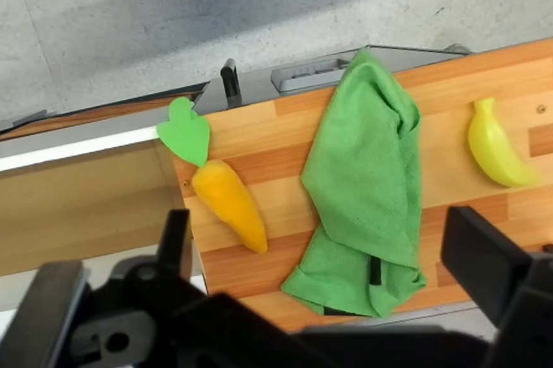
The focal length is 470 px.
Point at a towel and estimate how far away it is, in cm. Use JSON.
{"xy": [369, 185], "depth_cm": 44.4}
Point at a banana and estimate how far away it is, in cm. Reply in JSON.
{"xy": [496, 150], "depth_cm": 42.3}
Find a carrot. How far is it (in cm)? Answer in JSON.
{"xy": [232, 203], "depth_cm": 44.2}
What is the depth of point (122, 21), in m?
1.028
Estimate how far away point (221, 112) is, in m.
0.462
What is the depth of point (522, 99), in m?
0.433
